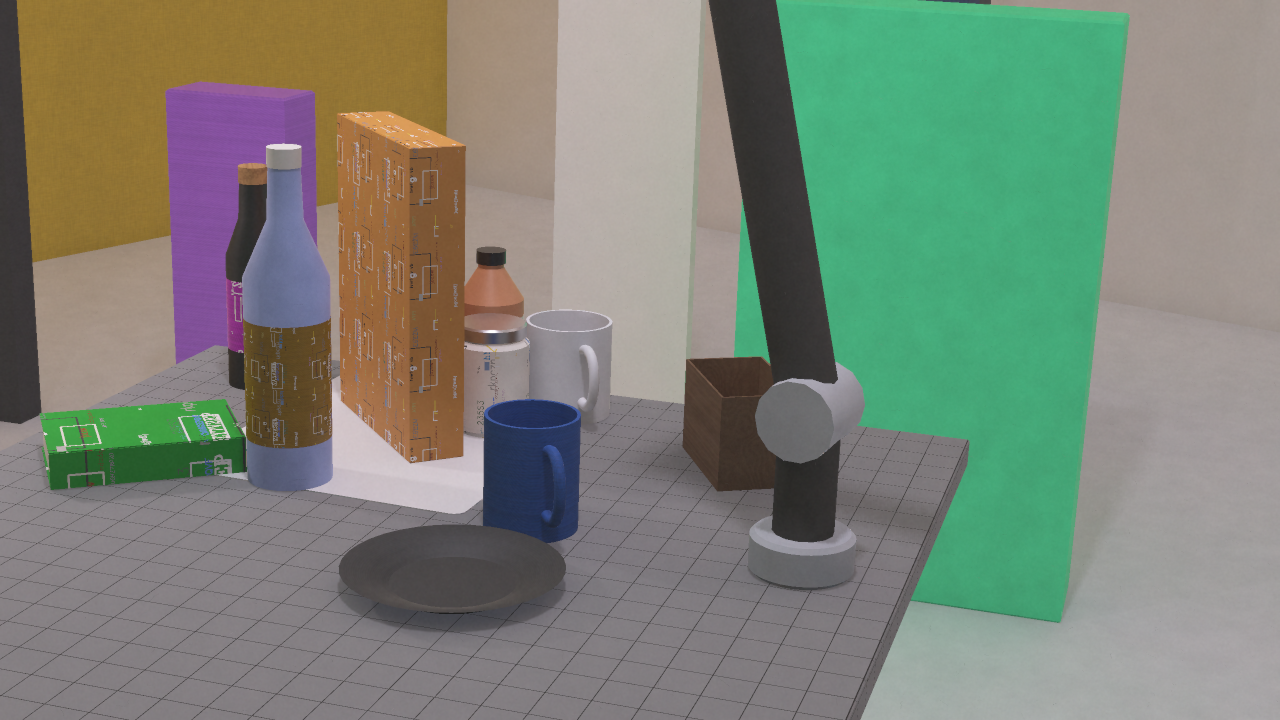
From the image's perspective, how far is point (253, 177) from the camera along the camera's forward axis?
185.8cm

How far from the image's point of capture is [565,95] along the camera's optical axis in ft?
10.446

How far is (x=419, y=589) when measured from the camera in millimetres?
1419

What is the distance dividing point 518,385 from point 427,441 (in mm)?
117

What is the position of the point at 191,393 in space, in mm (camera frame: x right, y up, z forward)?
(-462, -35, 1889)

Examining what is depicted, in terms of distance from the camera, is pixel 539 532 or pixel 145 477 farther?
pixel 145 477

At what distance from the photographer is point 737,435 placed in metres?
1.652

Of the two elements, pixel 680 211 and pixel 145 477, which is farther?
pixel 680 211

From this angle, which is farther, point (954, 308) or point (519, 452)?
point (954, 308)

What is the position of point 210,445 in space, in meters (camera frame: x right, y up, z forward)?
(-0.386, -0.077, 1.647)

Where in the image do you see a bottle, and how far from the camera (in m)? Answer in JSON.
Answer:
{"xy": [287, 341], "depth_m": 1.585}

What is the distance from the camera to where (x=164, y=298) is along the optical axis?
459.3 cm

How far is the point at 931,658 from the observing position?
107.75 inches

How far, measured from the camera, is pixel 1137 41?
15.444ft

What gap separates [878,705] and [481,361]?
1078mm

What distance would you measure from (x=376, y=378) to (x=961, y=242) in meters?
1.256

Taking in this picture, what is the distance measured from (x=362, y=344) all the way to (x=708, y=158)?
3.844 meters

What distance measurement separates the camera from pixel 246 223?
6.133 feet
